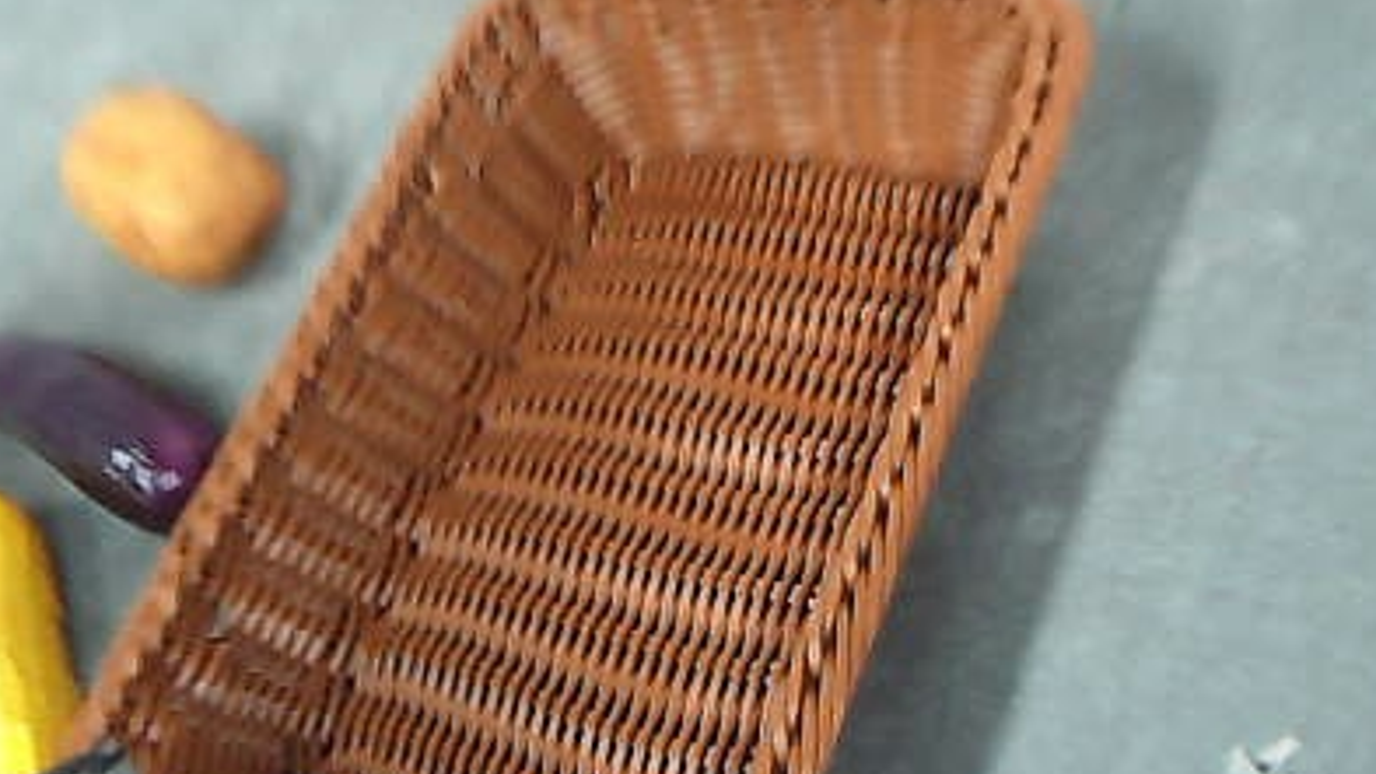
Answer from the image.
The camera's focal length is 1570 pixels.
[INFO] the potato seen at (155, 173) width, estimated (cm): 7.3
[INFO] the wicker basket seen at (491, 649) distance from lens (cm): 42.7
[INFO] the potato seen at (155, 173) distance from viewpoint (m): 0.515
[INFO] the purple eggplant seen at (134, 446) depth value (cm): 48.2
